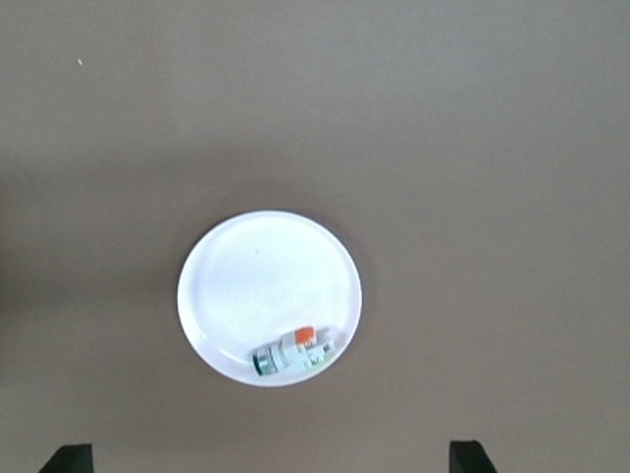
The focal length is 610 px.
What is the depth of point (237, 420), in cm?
65.4
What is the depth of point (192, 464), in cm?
66.3
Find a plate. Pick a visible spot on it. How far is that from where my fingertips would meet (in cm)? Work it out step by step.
Where the fingertips would meet: pixel (272, 453), depth ≈ 16.4 cm
Plate: pixel (268, 273), depth ≈ 61.6 cm
Ahead = object depth - fingertip depth = 61.6 - 16.4 = 45.2 cm
Right of the fingertips ≈ -3.3 cm
Down from the fingertips ≈ -1.9 cm
Total distance = sqrt(ahead^2 + right^2 + down^2) = sqrt(45.2^2 + (-3.3)^2 + (-1.9)^2) = 45.4 cm
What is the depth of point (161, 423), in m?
0.651
